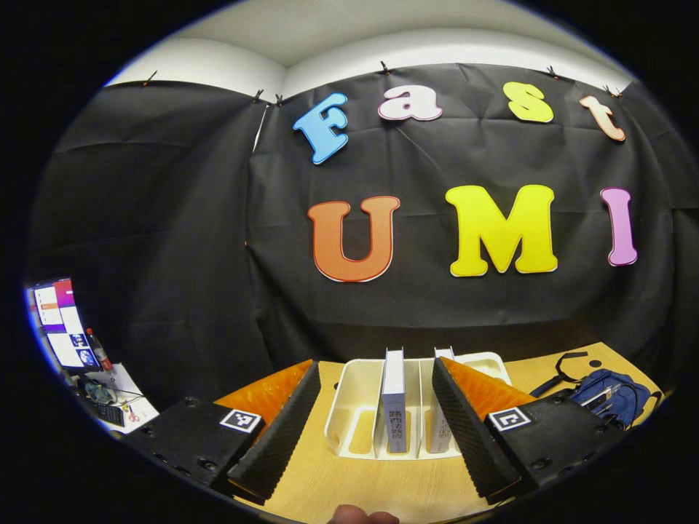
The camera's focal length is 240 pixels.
For this image, is the camera closer to the spot at (431, 256) or not, when compared with the spot at (322, 300)? Return JSON. Answer: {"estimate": true}
Quick one: depth of the spot at (194, 217) in m? Return JSON. Answer: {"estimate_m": 0.652}
Relative to the spot at (528, 256), how far back does the spot at (285, 279) sit in m? Return JSON. Answer: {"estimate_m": 0.321}
How far away does the spot at (441, 266) sit from the point where this was shot in m? Return JSON. Answer: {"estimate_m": 0.616}
How far are the spot at (285, 279) and the spot at (322, 300) from each other in m? Return JSON. Answer: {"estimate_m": 0.169}
